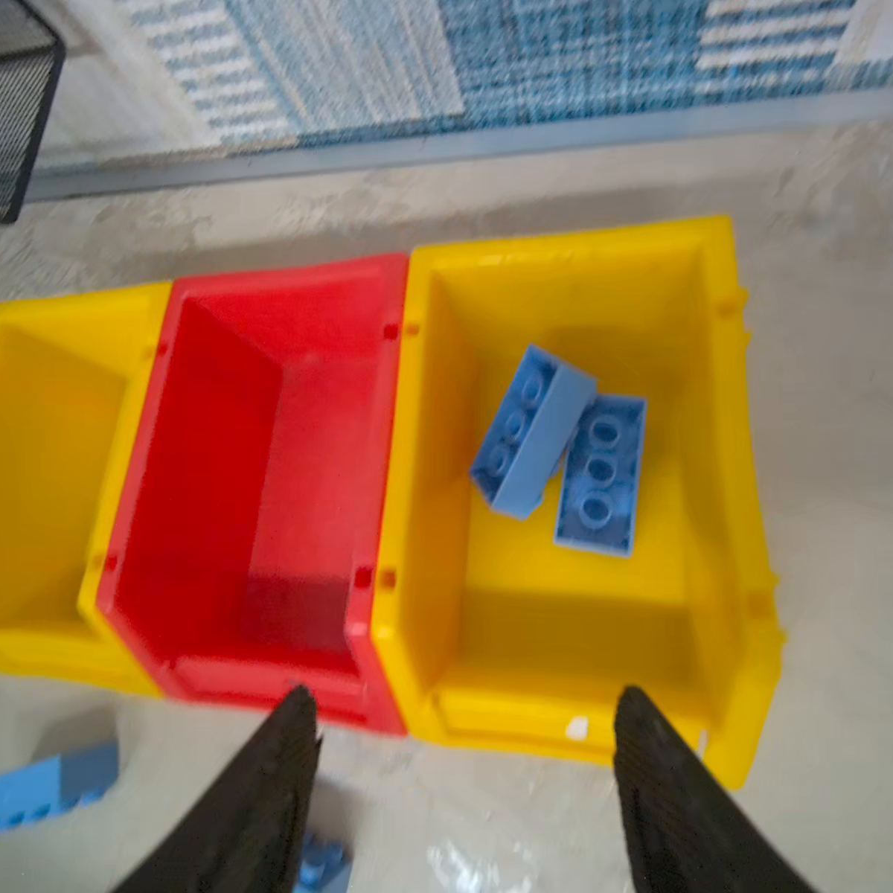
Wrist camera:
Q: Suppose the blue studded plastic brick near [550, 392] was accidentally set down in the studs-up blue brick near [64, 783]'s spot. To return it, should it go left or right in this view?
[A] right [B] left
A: A
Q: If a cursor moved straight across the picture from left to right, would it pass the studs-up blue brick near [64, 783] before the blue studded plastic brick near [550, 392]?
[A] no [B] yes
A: B
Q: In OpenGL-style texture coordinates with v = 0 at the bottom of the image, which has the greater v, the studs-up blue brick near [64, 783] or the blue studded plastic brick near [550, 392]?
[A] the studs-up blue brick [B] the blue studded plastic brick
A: B
